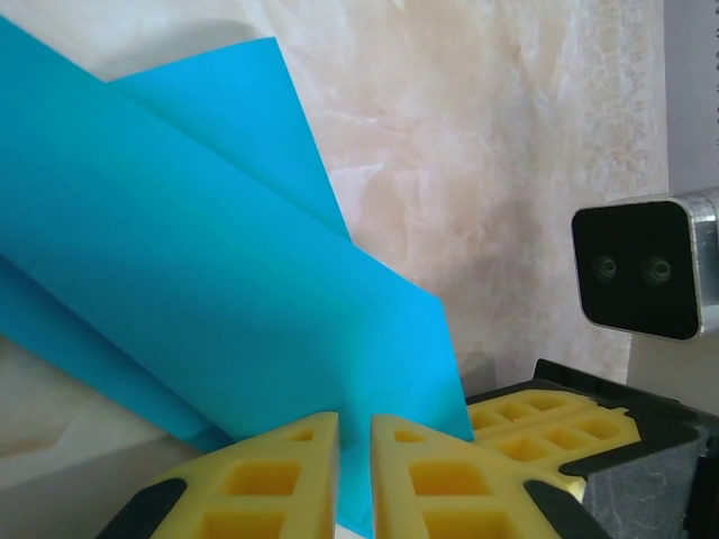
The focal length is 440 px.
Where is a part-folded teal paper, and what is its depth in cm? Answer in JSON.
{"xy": [245, 303], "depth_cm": 8.0}
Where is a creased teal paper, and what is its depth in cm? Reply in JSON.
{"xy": [230, 96], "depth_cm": 8.1}
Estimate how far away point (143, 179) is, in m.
0.068
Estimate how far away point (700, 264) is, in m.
0.113
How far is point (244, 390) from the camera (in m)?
0.081
